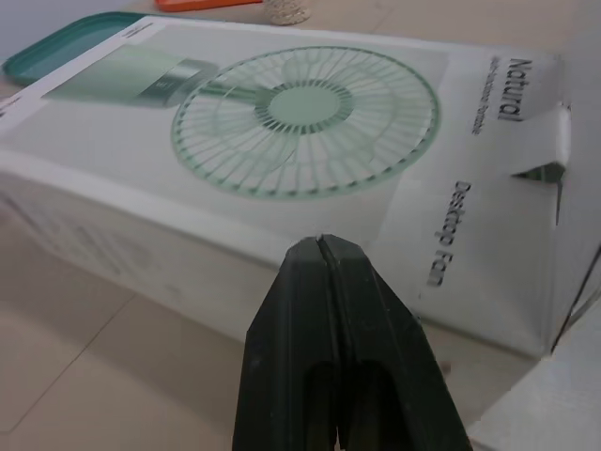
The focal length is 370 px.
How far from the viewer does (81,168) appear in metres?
0.137

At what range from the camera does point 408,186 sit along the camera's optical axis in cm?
11.5

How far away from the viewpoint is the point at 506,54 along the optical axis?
0.161 metres

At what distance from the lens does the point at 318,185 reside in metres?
0.118

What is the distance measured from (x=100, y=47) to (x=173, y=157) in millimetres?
136

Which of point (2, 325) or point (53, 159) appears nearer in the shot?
point (53, 159)

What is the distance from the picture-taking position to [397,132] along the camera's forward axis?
13.2 cm

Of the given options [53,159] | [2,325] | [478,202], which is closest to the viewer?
[478,202]

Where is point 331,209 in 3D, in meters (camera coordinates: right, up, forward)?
(0.008, 0.005, 0.111)

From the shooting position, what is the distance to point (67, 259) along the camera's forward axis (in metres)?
0.209

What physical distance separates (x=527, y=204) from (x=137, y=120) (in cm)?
14.8

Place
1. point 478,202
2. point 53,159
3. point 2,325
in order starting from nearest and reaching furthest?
point 478,202 → point 53,159 → point 2,325

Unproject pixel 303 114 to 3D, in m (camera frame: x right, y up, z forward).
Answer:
(0.000, 0.044, 0.145)

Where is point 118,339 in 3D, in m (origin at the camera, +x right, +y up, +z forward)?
(-0.095, -0.059, 0.189)

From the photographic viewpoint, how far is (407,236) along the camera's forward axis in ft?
0.339

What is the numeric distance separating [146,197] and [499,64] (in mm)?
153

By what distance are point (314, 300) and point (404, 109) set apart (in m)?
0.100

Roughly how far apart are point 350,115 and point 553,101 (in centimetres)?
7.5

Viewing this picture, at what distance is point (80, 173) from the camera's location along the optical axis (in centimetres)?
13.5

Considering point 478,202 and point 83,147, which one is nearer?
point 478,202

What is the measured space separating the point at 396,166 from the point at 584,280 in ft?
0.196

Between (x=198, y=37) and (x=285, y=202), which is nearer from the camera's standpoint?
(x=285, y=202)

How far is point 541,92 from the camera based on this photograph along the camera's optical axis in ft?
0.460
